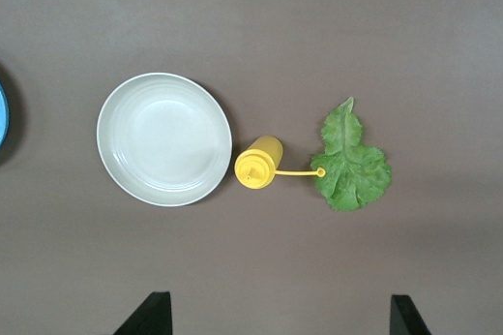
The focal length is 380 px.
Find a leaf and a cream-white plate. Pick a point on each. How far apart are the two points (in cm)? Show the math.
Leaf: pixel (357, 179), depth ~ 57.4 cm
Cream-white plate: pixel (163, 134), depth ~ 56.4 cm
Offset in the image plane ~ 30.1 cm
Depth offset = 57.4 - 56.4 = 1.0 cm
Total distance = sqrt(offset in the image plane**2 + depth offset**2) = sqrt(30.1**2 + 1.0**2) = 30.1 cm
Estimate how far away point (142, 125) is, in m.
0.560
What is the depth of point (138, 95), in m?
0.544
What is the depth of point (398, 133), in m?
0.569
